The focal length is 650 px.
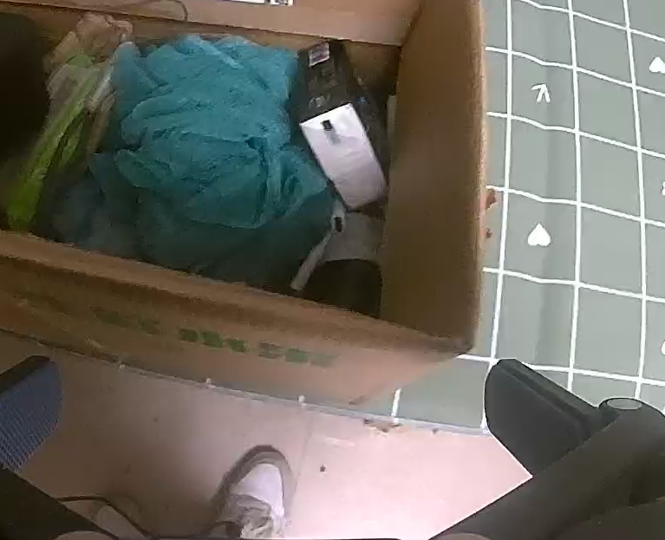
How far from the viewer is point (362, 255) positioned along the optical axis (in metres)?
0.304

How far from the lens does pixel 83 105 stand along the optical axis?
0.942 ft

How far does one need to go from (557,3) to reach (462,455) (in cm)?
82.6

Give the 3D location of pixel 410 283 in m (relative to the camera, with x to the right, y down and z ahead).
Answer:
(0.028, 0.005, 0.234)

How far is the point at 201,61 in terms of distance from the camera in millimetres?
270

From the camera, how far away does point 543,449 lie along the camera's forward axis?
0.111 metres

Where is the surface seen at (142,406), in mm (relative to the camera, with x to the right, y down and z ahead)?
(-314, 234, 1044)

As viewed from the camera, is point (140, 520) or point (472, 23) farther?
point (140, 520)

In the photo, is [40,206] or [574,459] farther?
[40,206]

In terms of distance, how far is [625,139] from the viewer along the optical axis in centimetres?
39.5

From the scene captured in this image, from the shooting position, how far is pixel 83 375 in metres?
1.047

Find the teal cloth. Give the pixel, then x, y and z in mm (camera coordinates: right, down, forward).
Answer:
(211, 134), at (-50, -55, 260)

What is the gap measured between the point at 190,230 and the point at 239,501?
0.788m

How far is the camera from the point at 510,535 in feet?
0.209

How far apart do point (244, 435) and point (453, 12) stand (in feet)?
3.021

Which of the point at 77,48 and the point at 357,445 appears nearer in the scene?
the point at 77,48

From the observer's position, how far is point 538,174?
1.250ft

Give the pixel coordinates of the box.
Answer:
(198, 323)

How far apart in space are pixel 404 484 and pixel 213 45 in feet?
3.007
